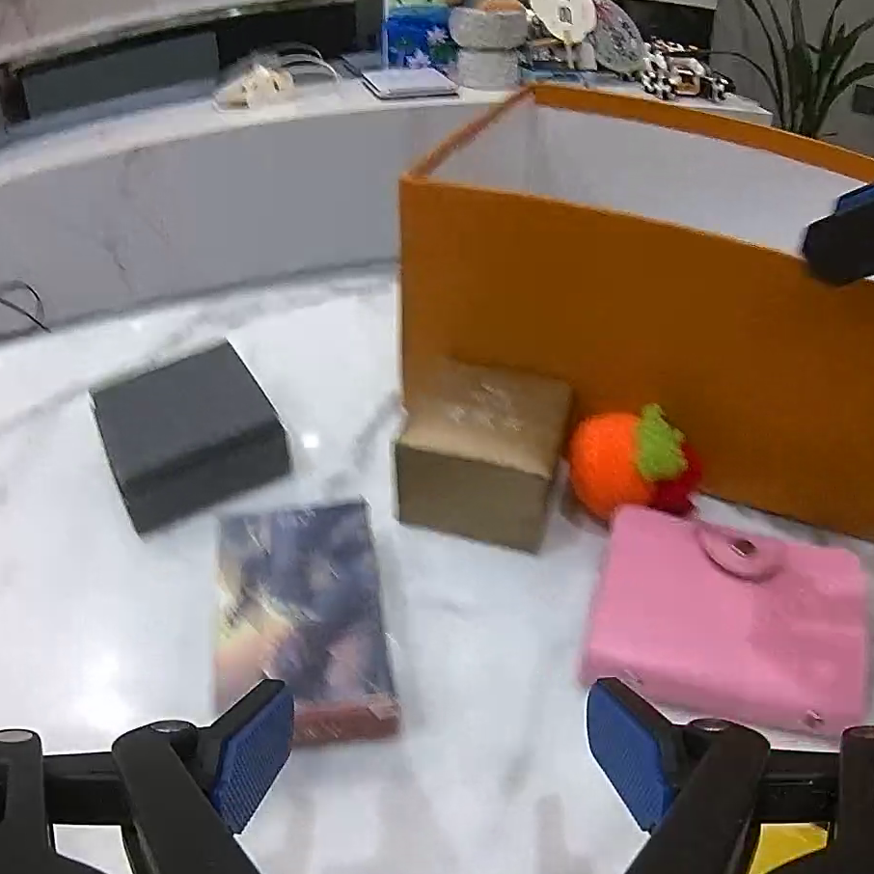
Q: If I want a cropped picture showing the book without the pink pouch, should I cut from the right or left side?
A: right
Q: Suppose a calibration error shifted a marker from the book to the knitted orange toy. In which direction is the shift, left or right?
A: right
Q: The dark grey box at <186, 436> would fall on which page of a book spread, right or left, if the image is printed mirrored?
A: right
